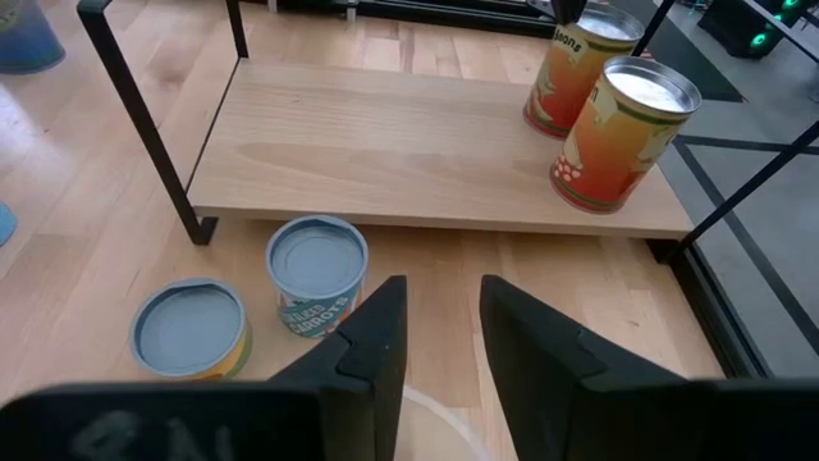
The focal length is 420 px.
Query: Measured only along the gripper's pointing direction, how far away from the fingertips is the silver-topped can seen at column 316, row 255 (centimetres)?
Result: 15.2 centimetres forward.
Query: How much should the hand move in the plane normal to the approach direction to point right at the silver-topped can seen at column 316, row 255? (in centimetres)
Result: It's 7.1 centimetres left and 5.5 centimetres down.
